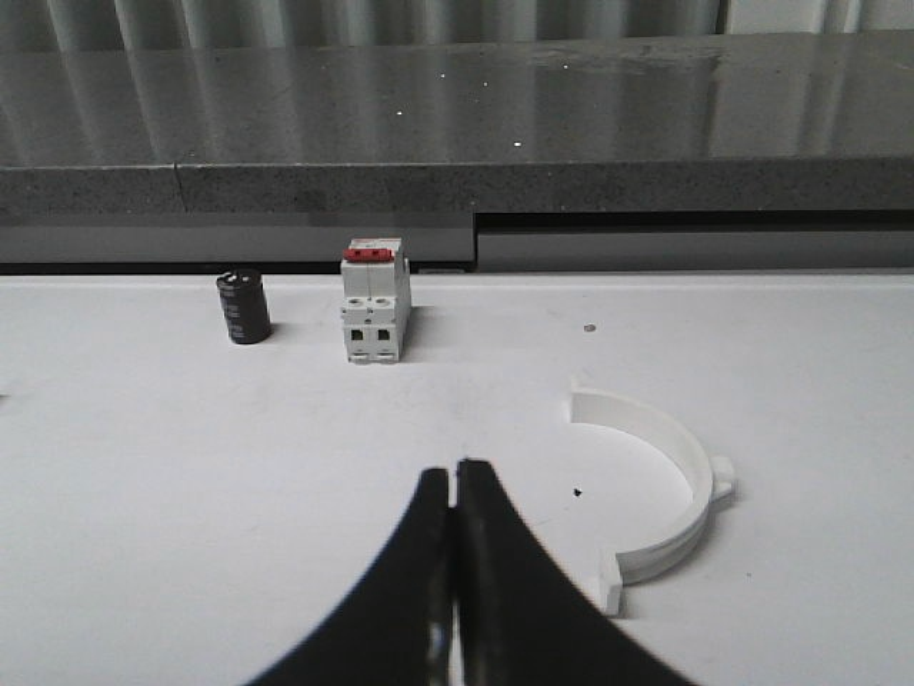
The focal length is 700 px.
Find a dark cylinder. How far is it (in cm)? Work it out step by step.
Location: (239, 286)
Edge pixels: (237, 270), (251, 343)
Size in pixels = sqrt((251 - 237)^2 + (343 - 270)^2) = 74 px
Physical size: about 5.2 cm
Depth = focal length * physical size / size in pixels = 700 * 5.2 / 74 = 49.2 cm
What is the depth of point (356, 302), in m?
0.456
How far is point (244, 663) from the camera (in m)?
0.283
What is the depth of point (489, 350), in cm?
48.0
